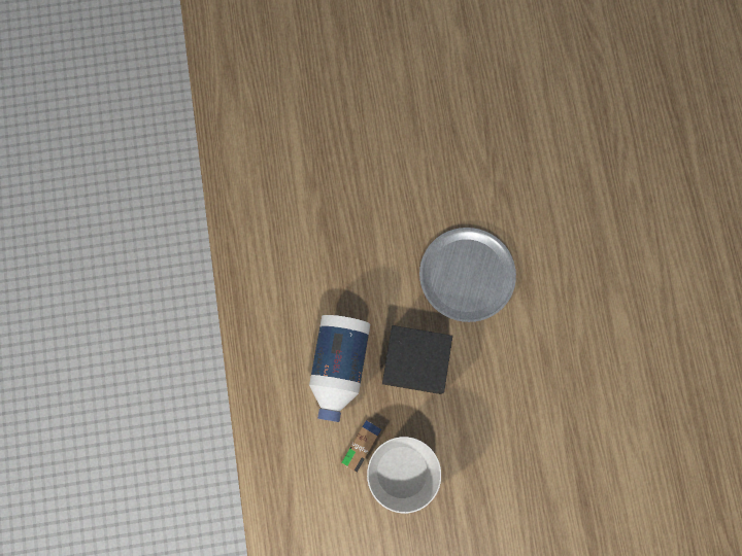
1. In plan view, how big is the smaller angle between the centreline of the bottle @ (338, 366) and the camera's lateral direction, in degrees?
approx. 80 degrees
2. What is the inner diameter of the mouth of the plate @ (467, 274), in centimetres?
approx. 13.0 centimeters
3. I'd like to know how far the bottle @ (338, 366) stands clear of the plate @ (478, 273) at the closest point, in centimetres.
approx. 9.1 centimeters
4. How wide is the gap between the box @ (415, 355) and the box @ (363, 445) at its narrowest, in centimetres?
approx. 5.3 centimeters
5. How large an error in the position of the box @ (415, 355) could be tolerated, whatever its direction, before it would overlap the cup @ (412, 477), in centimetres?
approx. 6.6 centimeters
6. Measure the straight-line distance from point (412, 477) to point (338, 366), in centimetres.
approx. 18.5 centimeters
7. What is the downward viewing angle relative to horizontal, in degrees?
approx. 79 degrees
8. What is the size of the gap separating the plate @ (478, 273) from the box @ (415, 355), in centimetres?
approx. 2.8 centimeters
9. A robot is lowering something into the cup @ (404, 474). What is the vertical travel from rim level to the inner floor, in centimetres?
approx. 6.4 centimeters
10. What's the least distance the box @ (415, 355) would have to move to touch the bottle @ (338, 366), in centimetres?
approx. 2.9 centimeters
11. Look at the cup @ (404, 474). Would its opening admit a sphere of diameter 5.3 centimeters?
yes
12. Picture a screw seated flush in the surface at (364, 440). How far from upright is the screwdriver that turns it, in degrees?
approx. 0 degrees
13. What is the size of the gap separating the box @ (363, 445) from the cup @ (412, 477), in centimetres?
approx. 1.4 centimeters
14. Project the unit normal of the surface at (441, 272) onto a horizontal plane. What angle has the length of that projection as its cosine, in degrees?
approx. 90 degrees
